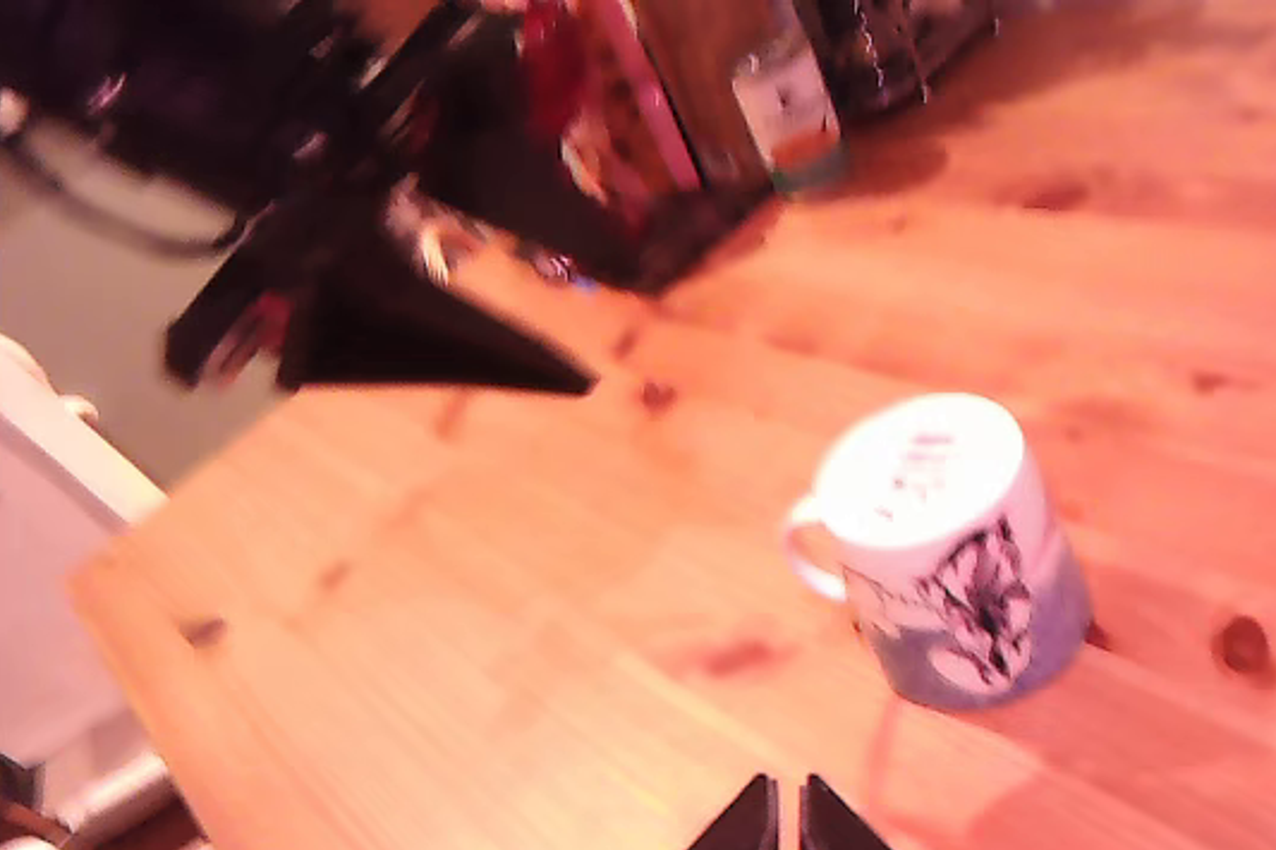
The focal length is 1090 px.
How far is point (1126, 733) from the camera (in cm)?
35.4
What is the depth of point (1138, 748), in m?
0.349
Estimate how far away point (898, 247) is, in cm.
62.4
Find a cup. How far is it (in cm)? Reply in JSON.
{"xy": [958, 575], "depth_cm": 34.3}
